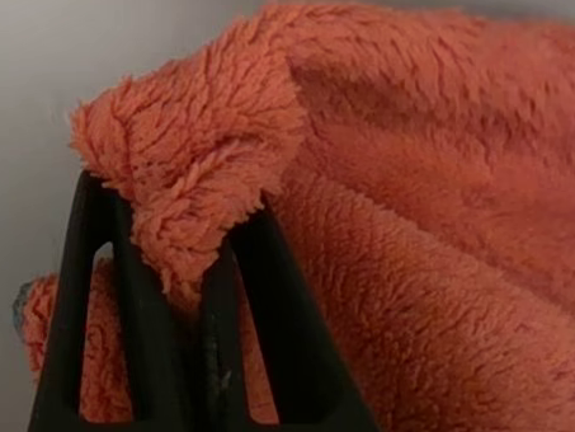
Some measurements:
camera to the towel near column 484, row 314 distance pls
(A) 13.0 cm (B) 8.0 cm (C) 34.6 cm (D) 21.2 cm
A

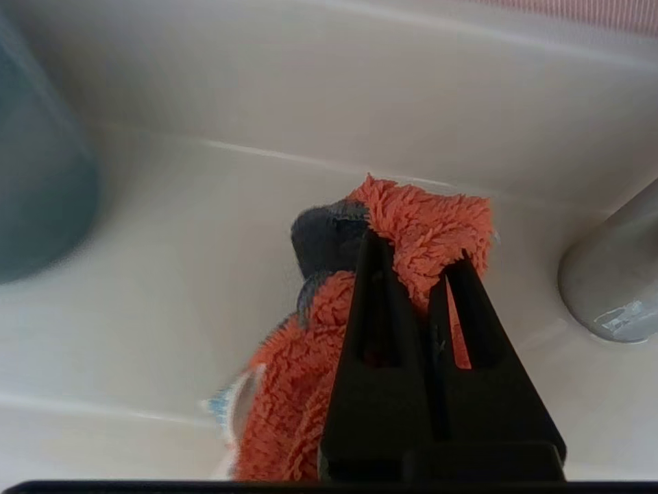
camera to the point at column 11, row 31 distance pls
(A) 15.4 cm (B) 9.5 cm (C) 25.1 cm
A

